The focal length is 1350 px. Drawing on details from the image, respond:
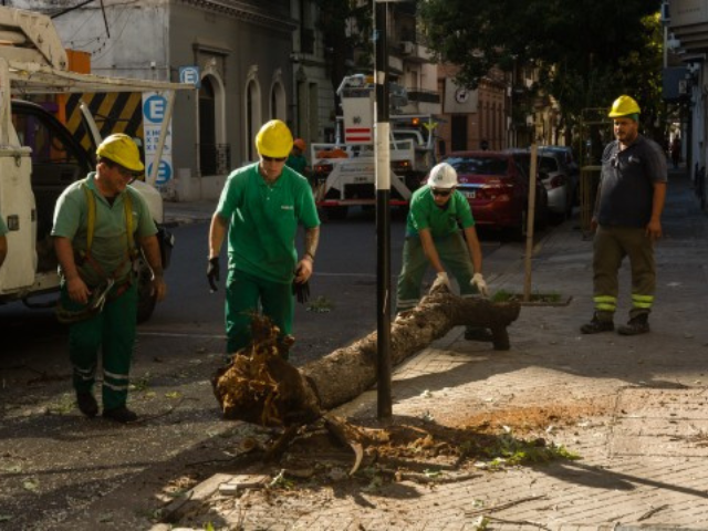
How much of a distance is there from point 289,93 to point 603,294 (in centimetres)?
3575

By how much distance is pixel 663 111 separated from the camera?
215 feet

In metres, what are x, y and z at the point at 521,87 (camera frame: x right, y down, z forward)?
(8.01, -8.49, 64.58)

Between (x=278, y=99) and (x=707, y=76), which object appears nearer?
(x=707, y=76)

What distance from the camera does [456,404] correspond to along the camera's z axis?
819cm

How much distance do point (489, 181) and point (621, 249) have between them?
423 inches

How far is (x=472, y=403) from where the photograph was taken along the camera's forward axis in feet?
27.0

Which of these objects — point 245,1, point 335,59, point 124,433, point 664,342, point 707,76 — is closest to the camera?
point 124,433

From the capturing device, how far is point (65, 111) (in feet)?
44.8

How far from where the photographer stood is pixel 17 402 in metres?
8.63

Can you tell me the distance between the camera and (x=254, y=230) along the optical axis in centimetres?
801

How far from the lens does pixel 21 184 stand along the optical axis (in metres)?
9.66

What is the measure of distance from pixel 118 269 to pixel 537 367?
10.4ft

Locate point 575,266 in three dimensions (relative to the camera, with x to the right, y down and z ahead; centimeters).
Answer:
(285, 1, 1735)

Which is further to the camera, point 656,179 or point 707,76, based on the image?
point 707,76

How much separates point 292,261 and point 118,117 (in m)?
6.55

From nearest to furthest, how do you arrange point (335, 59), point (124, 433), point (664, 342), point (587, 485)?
point (587, 485), point (124, 433), point (664, 342), point (335, 59)

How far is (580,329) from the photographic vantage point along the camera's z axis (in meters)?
11.3

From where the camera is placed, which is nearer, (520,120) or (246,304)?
(246,304)

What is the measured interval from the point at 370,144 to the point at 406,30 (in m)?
37.3

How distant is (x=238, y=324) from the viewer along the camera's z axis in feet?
26.0

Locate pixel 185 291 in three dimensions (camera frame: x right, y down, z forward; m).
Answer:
(-1.83, 0.28, 14.68)

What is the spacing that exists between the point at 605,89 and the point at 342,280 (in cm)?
1368
